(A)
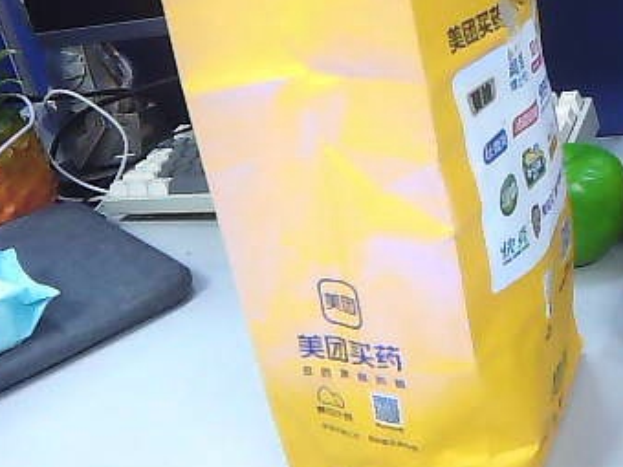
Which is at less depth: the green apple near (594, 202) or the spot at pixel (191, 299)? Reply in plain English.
It's the green apple near (594, 202).
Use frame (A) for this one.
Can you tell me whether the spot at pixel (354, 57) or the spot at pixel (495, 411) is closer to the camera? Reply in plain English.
It's the spot at pixel (354, 57).
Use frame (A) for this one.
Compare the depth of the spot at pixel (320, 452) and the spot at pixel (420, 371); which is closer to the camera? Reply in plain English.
The spot at pixel (420, 371), it seems.
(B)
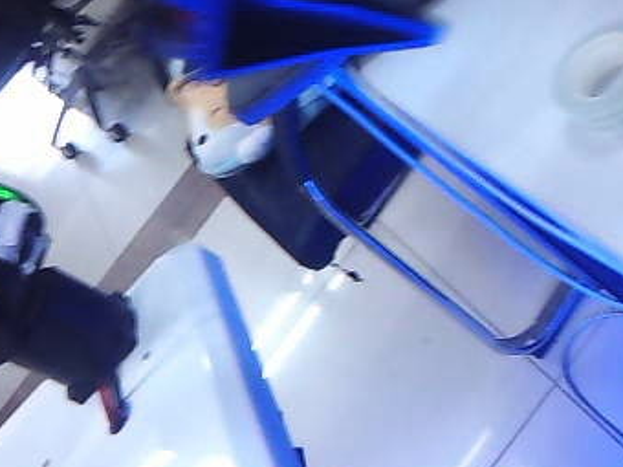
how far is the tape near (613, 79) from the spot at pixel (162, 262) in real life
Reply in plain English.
About 336 millimeters, straight-line.
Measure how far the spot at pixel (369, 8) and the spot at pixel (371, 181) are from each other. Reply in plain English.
I get 794 millimeters.
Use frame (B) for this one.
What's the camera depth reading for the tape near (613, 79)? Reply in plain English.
Maybe 348 millimeters.
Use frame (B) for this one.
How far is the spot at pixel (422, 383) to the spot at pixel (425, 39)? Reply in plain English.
Roughly 1148 millimeters in a straight line.
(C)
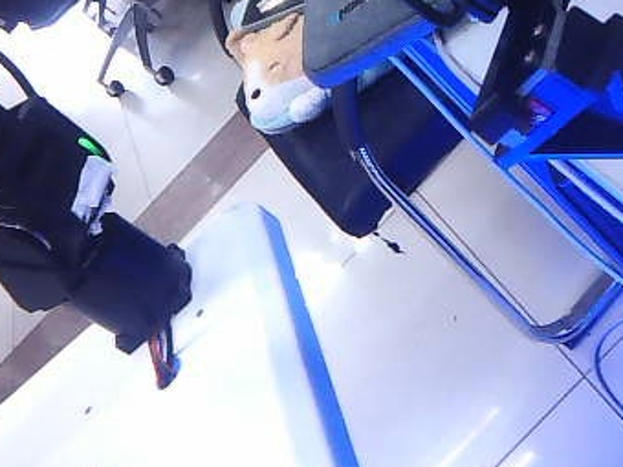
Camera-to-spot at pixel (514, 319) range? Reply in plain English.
Roughly 1223 millimeters.
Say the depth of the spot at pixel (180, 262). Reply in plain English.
Somewhere near 537 millimeters.
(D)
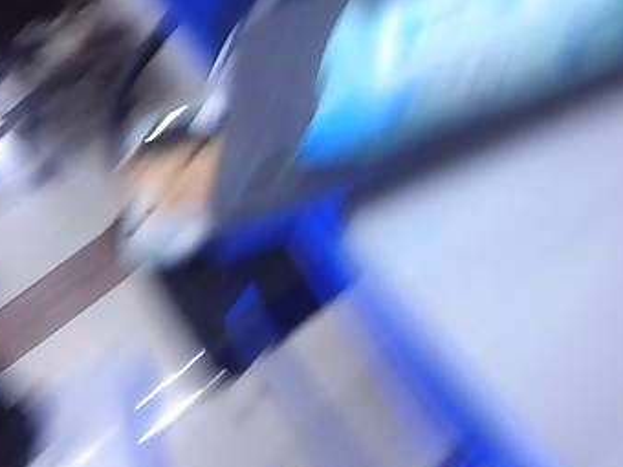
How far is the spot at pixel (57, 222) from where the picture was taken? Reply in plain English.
Roughly 2564 millimeters.
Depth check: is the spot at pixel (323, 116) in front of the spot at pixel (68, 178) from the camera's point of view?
yes
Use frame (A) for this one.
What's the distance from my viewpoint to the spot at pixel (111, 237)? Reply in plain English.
Somewhere near 720 millimeters.
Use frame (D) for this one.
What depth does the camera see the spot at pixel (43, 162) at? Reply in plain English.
2919 millimeters or so.
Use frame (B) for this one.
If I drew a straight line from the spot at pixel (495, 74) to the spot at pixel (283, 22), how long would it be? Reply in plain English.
I get 163 millimeters.
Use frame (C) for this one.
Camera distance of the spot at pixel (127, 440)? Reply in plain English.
Somewhere near 491 millimeters.
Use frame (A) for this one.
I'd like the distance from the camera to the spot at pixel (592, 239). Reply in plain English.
I'd say 511 millimeters.
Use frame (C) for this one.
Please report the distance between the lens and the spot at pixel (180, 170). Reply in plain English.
The camera is 2432 millimeters from the spot at pixel (180, 170).
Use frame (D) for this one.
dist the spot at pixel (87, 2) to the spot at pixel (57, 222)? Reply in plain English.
Somewhere around 889 millimeters.
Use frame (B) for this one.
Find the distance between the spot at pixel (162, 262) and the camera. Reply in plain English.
About 577 millimeters.
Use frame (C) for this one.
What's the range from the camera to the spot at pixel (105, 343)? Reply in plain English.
It's 573 millimeters away.
